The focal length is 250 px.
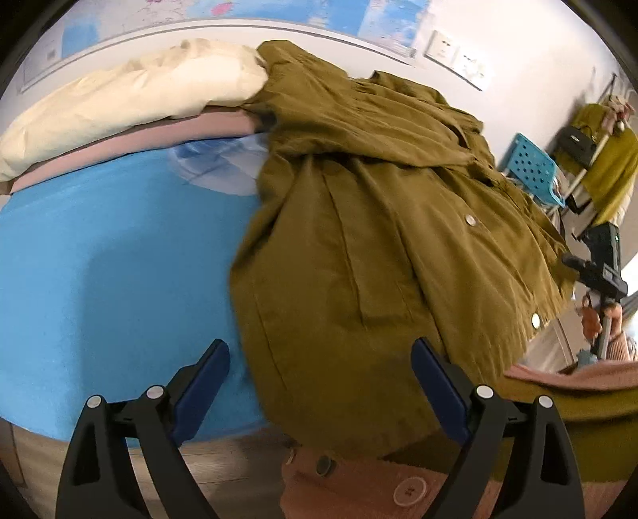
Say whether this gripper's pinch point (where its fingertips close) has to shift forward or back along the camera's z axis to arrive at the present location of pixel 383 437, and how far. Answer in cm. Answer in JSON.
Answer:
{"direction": "back", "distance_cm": 2.6}

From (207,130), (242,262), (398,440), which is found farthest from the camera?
(207,130)

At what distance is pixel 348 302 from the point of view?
14.1cm

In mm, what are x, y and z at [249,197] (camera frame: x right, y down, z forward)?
(-55, -62, 185)

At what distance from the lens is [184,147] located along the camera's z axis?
21.2cm

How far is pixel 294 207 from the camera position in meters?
0.17

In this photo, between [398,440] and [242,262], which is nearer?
[398,440]

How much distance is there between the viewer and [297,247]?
0.15m

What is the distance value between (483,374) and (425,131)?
32.1 centimetres

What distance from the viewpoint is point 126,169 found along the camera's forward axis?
0.571 feet

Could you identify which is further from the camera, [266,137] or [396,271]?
[266,137]

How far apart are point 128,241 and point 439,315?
0.21 meters

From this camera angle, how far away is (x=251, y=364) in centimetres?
11.9

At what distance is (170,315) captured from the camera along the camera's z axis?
11.8cm

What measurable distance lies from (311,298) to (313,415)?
6.3cm

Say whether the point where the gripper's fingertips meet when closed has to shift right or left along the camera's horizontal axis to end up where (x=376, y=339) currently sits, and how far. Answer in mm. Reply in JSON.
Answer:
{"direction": "right", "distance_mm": 33}

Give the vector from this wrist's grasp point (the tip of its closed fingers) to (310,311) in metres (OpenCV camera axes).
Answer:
(-0.004, -0.015, 0.003)

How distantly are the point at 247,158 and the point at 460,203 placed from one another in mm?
239

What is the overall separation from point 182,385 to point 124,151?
0.838ft

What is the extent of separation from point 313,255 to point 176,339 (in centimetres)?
9.4

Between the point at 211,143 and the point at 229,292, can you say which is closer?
the point at 229,292

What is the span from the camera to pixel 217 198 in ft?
0.57

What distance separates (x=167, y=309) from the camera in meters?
0.12

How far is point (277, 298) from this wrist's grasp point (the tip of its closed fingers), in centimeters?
3.2

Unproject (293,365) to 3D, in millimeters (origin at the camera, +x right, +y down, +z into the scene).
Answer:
(-12, 45, 119)

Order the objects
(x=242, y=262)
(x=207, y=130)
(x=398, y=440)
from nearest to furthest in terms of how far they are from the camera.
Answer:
(x=398, y=440) → (x=242, y=262) → (x=207, y=130)

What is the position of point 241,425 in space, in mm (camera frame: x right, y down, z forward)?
(-39, 76, 105)
